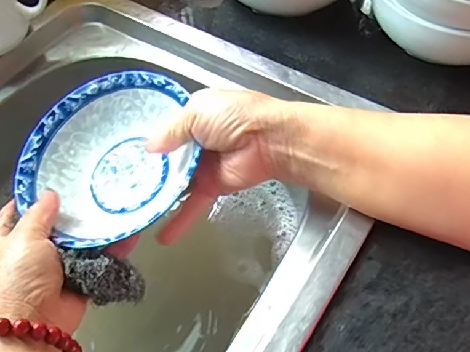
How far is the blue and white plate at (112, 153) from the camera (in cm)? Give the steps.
Edges: (17, 160), (199, 160)
Physical size ≈ 14.2 cm
Size in the image = 199 - 17 = 182 px
Focal length ≈ 450 px
Distance from the camera = focal length · physical size / size in the image = 450 · 14.2 / 182 = 35.1 cm
